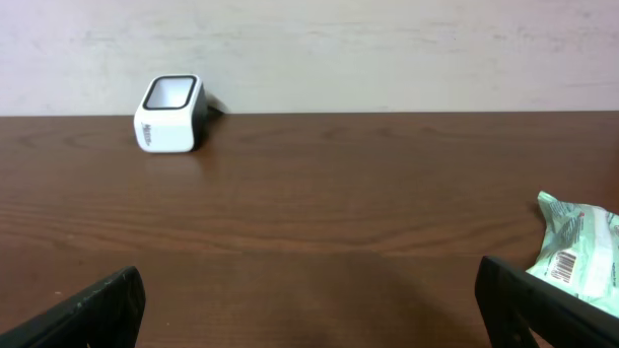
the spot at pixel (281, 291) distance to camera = 29.0 centimeters
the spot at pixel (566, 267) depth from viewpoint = 26.7 centimeters
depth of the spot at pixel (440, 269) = 30.7 centimeters
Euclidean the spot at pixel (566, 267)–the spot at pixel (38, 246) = 50.0 centimeters
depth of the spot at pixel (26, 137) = 55.3 centimeters
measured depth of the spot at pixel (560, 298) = 6.8 centimeters
